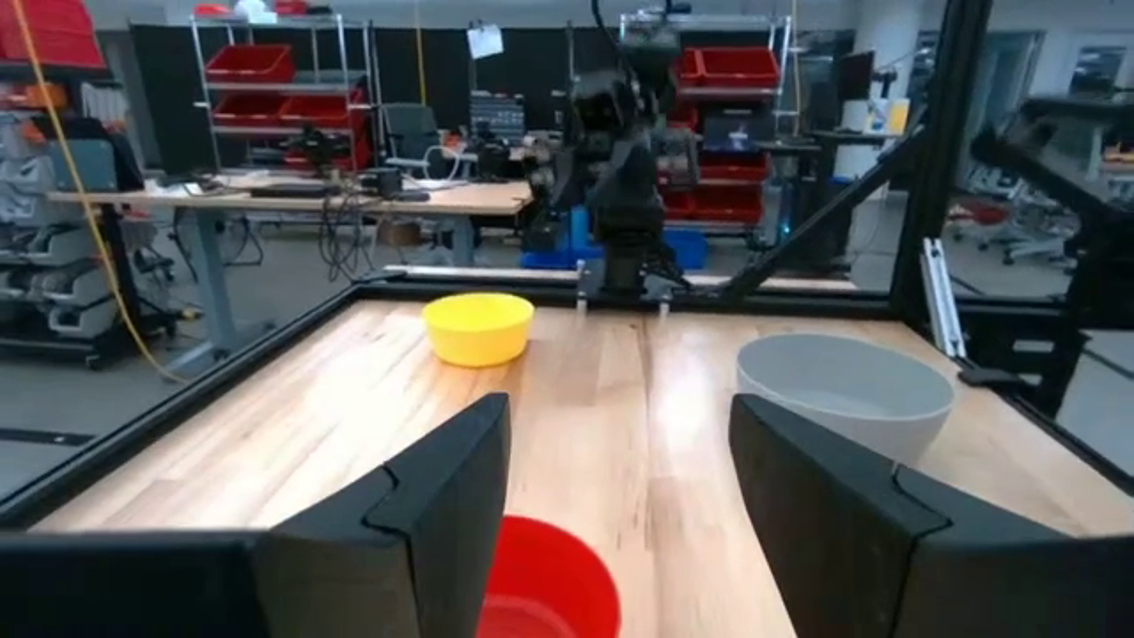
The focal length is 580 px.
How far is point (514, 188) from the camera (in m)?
2.800
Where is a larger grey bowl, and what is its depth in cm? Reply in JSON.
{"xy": [853, 383], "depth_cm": 51.8}
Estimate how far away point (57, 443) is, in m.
2.251
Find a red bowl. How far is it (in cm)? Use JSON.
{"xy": [553, 592], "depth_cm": 30.4}
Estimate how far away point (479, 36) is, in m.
4.025
